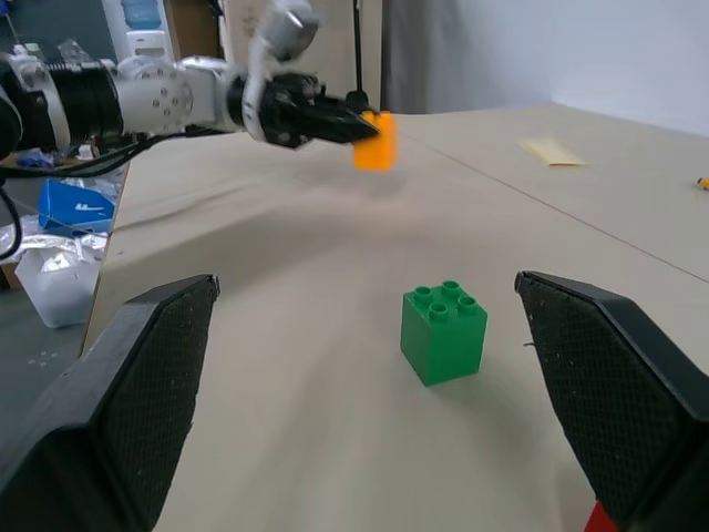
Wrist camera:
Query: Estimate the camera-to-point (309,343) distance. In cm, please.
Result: 24.9 cm
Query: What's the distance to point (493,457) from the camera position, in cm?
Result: 18.2 cm
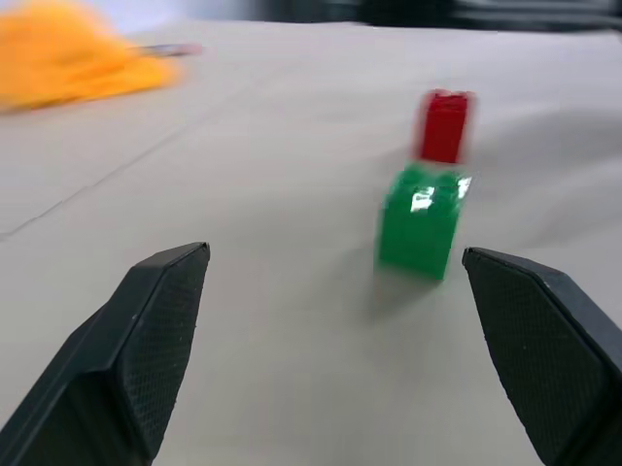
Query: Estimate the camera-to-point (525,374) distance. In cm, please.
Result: 7.2 cm
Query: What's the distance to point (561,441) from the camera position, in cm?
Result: 6.3 cm
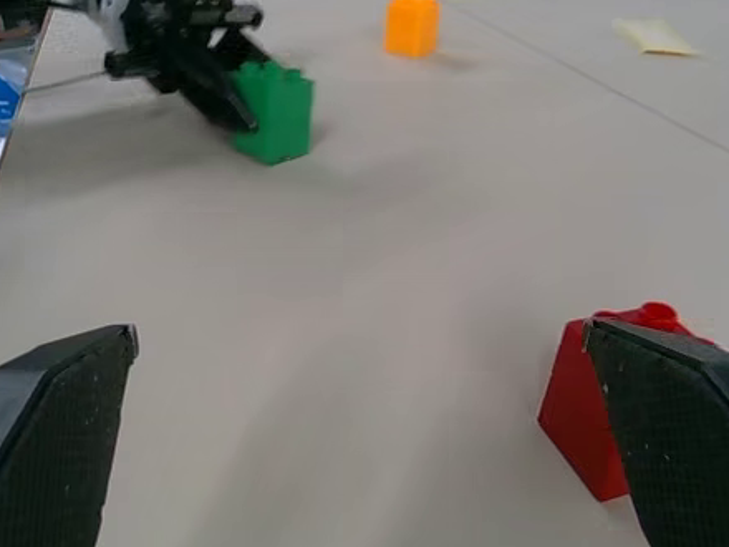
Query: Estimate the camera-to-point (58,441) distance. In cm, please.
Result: 7.2 cm
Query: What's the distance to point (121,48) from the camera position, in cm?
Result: 34.9 cm
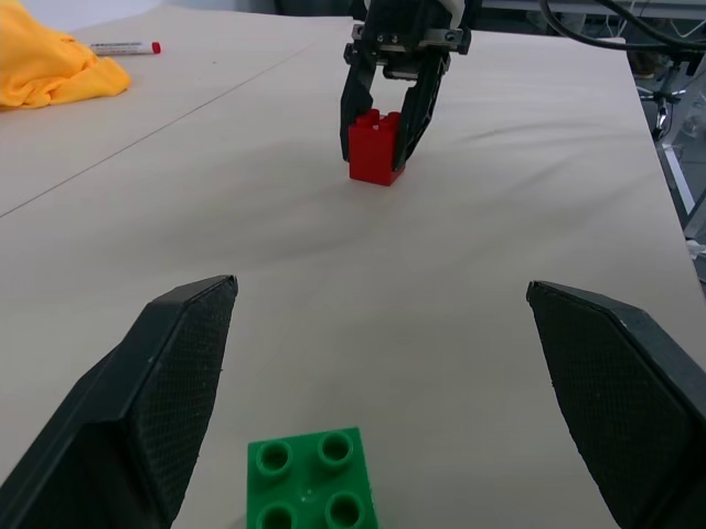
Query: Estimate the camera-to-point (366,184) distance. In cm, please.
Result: 30.2 cm
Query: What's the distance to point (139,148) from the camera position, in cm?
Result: 37.6 cm
